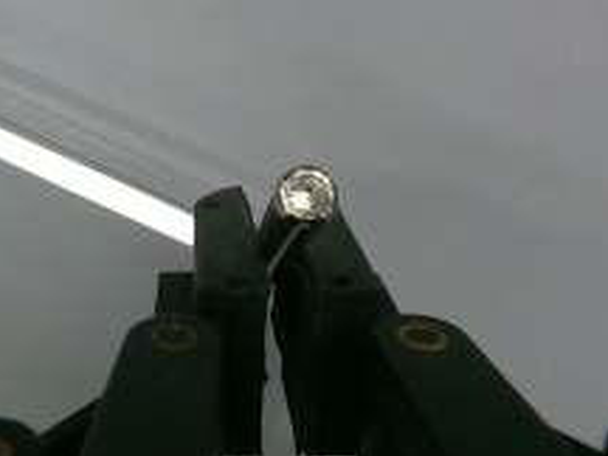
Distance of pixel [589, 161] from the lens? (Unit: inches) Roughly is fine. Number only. 6
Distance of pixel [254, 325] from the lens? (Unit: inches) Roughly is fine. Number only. 3
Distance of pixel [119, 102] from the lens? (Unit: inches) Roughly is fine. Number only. 5
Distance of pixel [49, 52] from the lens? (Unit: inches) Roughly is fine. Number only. 5
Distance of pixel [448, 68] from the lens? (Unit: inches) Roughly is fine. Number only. 6
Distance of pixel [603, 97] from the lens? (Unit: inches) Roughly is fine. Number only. 6
